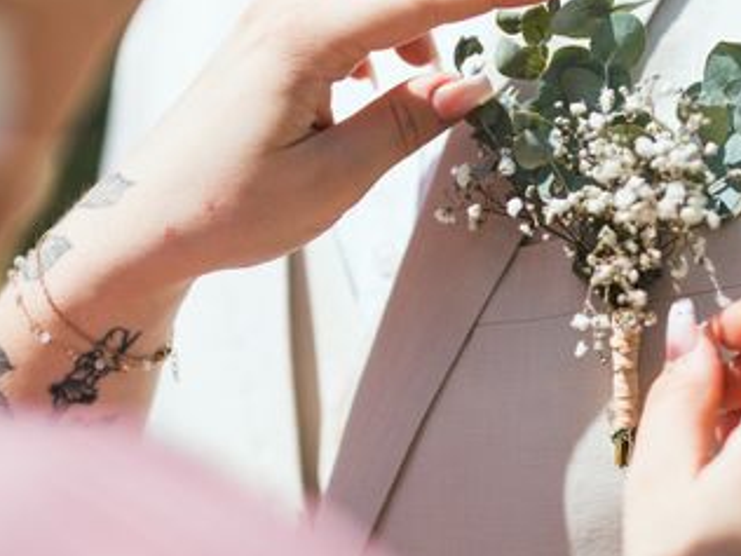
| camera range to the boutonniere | 0.978 metres |
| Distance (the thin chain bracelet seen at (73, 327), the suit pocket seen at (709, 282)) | 0.229 metres |
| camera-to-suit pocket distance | 0.990 metres |
